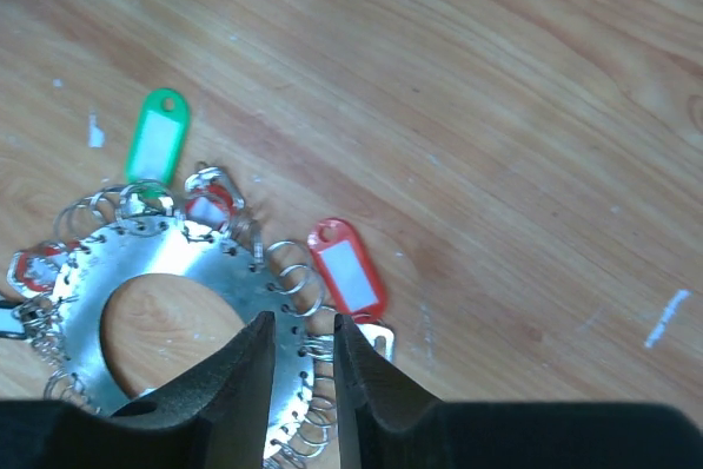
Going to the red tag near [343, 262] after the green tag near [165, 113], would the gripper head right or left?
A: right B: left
A
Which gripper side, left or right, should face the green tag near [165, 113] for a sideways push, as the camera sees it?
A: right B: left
B
